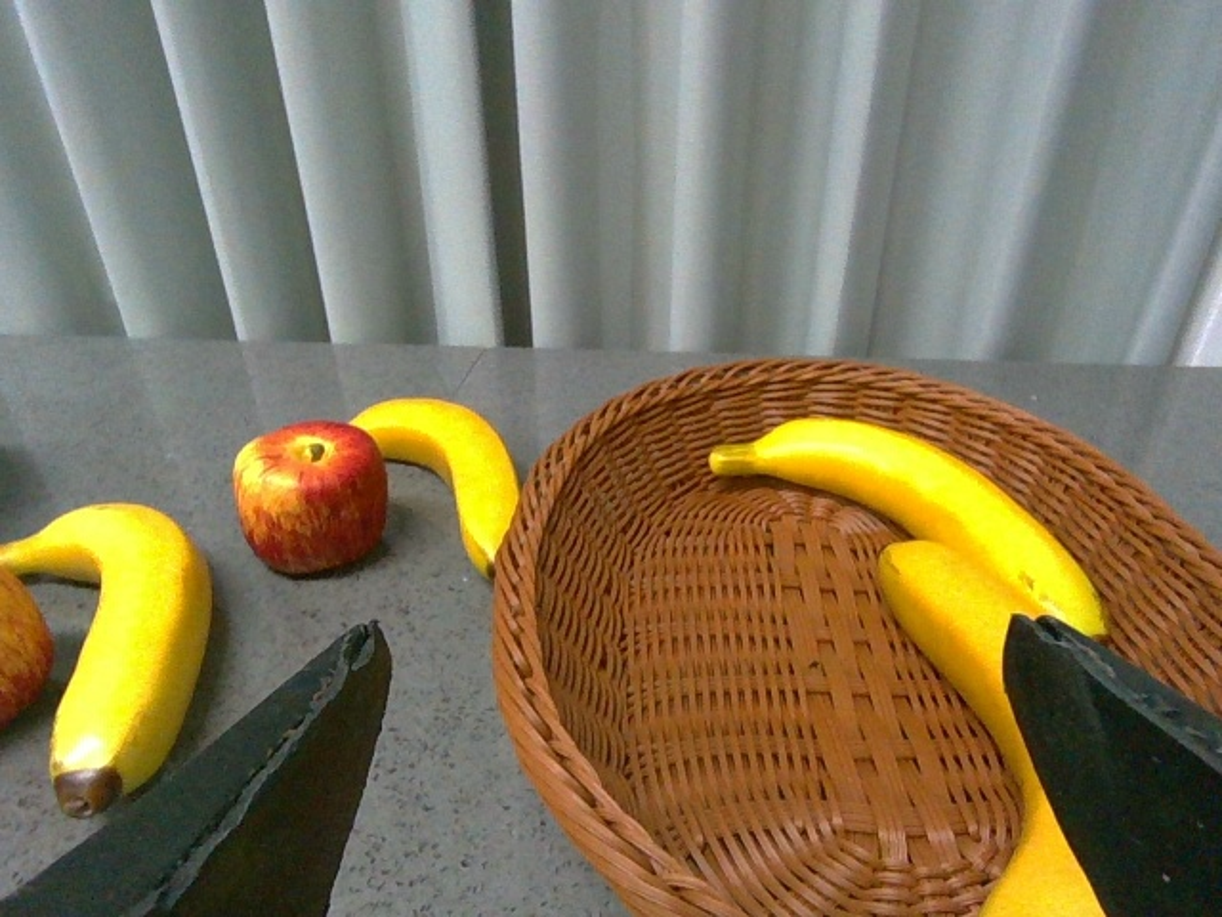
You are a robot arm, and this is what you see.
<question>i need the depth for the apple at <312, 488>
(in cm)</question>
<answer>34.1</answer>
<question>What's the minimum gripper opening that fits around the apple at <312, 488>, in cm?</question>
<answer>6.8</answer>
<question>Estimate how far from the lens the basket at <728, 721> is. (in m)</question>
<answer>0.079</answer>
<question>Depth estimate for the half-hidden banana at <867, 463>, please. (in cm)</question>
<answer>37.5</answer>
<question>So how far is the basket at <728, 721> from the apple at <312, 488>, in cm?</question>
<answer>30.1</answer>
